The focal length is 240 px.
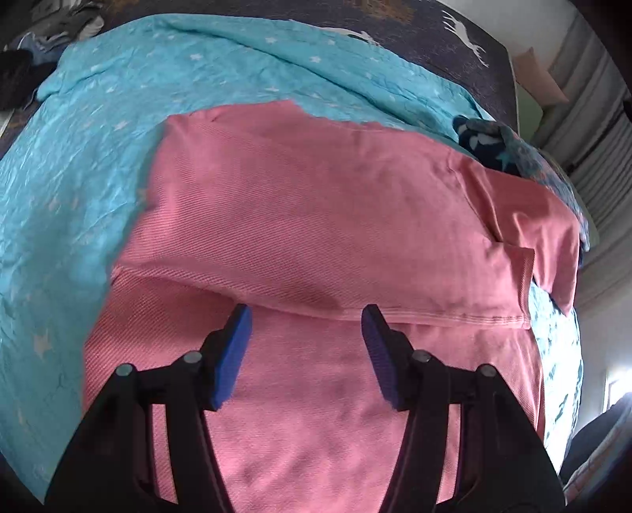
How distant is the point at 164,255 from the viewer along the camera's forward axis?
12.5 centimetres

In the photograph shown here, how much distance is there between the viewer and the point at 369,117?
0.310 m

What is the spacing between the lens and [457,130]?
16.03 inches

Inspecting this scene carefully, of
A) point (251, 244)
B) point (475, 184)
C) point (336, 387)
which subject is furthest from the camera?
point (475, 184)

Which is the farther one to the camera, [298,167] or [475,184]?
[475,184]

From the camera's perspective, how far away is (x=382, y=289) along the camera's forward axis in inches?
5.74

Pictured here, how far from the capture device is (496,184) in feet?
0.793

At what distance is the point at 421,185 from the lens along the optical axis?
0.219m

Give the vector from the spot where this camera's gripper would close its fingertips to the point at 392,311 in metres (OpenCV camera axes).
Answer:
(0.053, 0.002, 0.008)

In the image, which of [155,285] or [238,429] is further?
[155,285]

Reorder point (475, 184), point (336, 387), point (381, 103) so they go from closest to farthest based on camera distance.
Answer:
point (336, 387) < point (475, 184) < point (381, 103)

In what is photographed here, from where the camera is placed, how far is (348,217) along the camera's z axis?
0.171 metres

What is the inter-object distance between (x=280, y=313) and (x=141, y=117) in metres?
0.268

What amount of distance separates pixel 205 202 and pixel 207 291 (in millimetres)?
61

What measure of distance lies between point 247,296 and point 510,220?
29.6 cm

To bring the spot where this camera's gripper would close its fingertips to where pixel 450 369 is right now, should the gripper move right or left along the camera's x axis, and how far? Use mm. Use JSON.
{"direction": "right", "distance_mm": 53}

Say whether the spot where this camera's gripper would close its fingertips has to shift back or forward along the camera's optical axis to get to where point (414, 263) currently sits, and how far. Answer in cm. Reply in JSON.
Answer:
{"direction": "forward", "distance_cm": 3.3}

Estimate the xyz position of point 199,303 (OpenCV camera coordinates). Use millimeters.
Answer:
(-56, 27, 117)

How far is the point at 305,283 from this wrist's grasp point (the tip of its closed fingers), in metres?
0.018

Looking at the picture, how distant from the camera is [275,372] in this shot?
0.108 metres

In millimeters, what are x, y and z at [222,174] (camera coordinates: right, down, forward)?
(-60, -55, 161)

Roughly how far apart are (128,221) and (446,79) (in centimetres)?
85.7

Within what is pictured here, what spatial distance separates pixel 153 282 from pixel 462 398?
0.503 feet

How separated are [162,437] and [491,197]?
1.240 ft

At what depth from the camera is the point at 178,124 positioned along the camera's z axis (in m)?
0.168

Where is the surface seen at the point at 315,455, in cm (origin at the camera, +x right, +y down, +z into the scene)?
(0.4, 9.9, 8.8)

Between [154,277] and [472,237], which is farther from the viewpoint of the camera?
[472,237]
